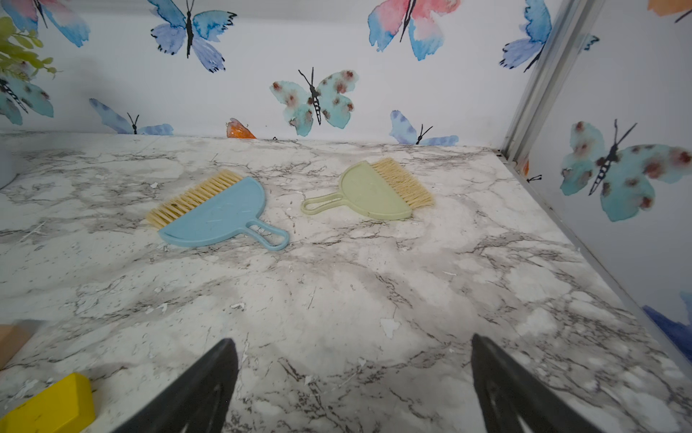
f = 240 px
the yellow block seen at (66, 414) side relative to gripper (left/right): Left
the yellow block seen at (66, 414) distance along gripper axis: 0.012 m
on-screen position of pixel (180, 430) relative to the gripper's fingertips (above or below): Below
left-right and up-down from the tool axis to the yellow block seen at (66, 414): 0.159 m to the left, then 0.067 m down
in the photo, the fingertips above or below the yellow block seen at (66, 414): Above
